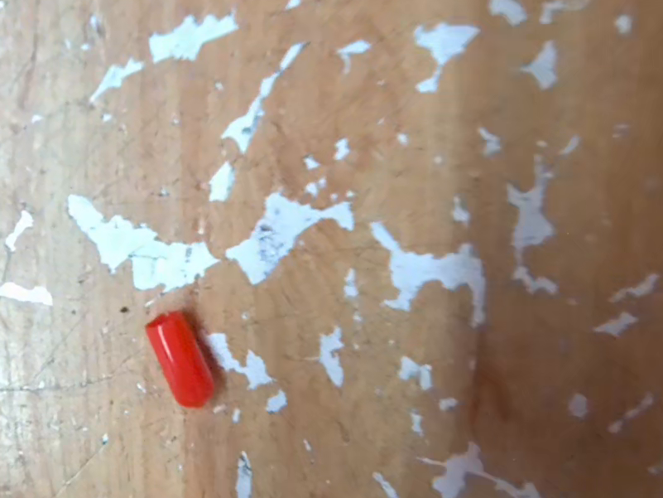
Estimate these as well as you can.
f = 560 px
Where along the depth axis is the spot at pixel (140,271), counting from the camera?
Roughly 13.6 centimeters.
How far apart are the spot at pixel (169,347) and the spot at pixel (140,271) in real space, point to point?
roughly 2.0 centimeters
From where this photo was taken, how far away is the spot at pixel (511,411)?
It's roughly 16.3 centimeters from the lens.
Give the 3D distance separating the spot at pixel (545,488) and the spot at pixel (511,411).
Straight line: 2.4 centimeters.
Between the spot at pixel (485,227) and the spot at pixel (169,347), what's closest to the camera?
The spot at pixel (169,347) sits closer.
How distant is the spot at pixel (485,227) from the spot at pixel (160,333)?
Estimated: 8.5 centimeters.
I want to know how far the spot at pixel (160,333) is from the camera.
I'd say 13.1 centimeters.
